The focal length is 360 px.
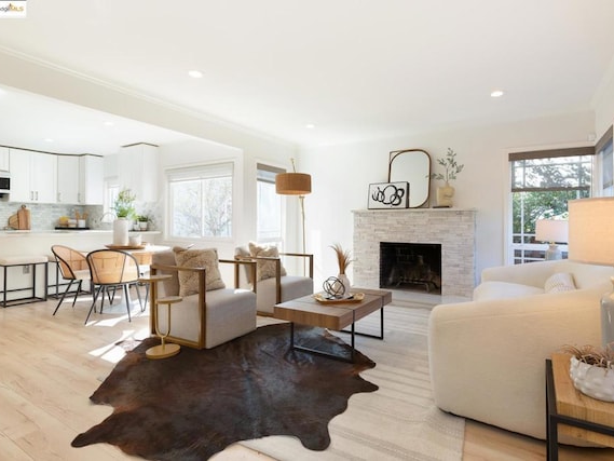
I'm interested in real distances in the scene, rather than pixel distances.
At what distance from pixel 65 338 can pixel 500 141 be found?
5790mm

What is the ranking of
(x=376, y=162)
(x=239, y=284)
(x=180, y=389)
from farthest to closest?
(x=376, y=162) > (x=239, y=284) > (x=180, y=389)

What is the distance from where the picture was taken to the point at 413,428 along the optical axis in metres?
2.00

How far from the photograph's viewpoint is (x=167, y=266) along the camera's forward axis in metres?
3.44

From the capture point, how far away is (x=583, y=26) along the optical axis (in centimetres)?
262

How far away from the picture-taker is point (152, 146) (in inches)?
262

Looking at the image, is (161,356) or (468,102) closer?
(161,356)

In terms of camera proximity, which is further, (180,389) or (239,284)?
(239,284)

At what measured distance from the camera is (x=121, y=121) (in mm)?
5142

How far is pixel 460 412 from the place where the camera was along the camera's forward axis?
2.05m

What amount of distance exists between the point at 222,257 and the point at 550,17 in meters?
5.04

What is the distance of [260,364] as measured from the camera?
2.91m

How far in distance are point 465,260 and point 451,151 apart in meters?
1.65

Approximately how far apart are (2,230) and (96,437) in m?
6.95

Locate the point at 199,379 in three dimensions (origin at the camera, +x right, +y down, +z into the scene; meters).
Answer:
(-0.79, 1.09, 2.65)

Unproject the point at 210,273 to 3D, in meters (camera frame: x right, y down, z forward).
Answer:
(-0.98, 0.44, 3.70)

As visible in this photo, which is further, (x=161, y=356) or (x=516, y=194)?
(x=516, y=194)

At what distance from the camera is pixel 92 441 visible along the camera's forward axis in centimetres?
193

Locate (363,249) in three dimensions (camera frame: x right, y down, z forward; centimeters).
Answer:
(92, 32, 586)

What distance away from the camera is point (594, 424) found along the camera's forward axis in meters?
1.27

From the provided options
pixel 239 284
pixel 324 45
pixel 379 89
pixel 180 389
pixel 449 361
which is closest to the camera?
pixel 449 361

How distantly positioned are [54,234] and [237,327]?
3.82 m

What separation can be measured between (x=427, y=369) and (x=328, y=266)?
12.4ft
